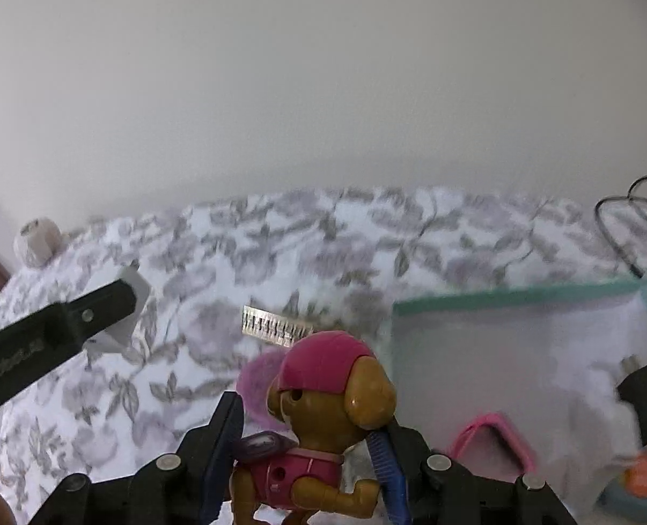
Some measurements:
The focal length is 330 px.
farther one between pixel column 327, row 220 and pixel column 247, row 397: pixel column 327, row 220
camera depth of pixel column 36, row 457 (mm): 199
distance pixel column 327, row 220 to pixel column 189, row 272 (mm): 161
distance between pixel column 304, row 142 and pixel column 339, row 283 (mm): 208
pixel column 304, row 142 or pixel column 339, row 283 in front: pixel column 339, row 283
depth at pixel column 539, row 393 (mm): 172
